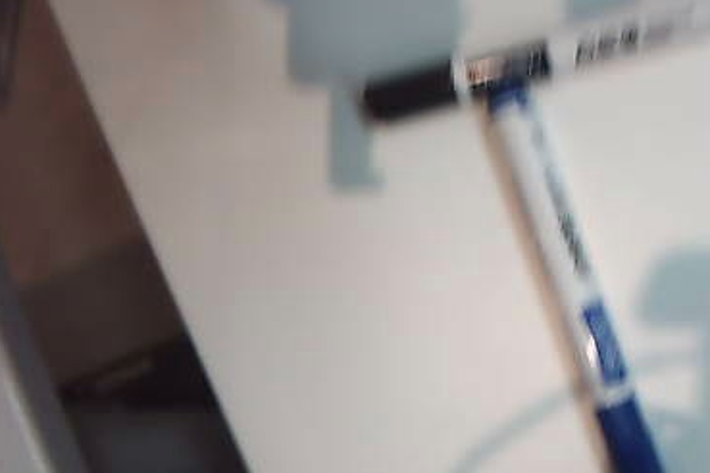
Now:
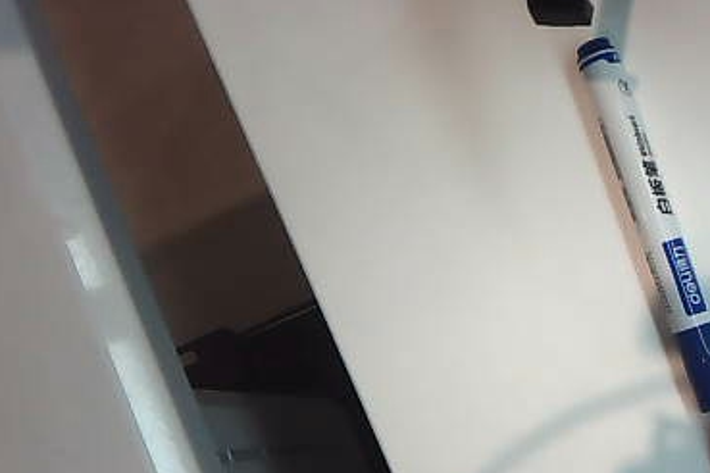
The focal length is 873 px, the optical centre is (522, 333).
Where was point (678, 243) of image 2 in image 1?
[597, 310]
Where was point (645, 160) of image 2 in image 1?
[561, 222]
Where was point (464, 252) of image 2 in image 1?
[366, 311]
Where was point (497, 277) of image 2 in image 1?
[401, 339]
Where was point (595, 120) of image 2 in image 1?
[510, 171]
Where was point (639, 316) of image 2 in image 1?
[553, 387]
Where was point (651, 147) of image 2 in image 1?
[567, 208]
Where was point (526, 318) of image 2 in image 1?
[431, 385]
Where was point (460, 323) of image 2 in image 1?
[360, 388]
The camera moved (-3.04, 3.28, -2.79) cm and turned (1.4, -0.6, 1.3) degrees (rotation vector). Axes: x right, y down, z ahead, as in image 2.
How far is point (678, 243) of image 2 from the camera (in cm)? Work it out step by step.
In image 1: (597, 310)
Lens distortion: small
Corrected for the turn = (597, 310) rotated by (-1.4, 0.6, -1.3) degrees = (606, 330)
Shift in y = 330 - 243 = 87 px
Pixels from centre = 330 - 333 = -3 px
Depth = (focal length × move down - pixels from centre × move ahead) / shift = (873 × 3.28 - (-3) × (-2.79)) / 87 = (2863.44 - 8.37) / 87 = 2855.07 / 87 = 32.8 cm
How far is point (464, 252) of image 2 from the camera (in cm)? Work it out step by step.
In image 1: (366, 311)
Lens distortion: small
Corrected for the turn = (366, 311) rotated by (-1.4, 0.6, -1.3) degrees = (375, 336)
Shift in x = 375 - 464 = -89 px
Pixels from centre = 375 - 522 = -147 px
Depth = (focal length × move right - pixels from centre × move ahead) / shift = (873 × (-3.04) - (-147) × (-2.79)) / (-89) = (-2653.92 - 410.13) / (-89) = -3064.05 / (-89) = 34.4 cm
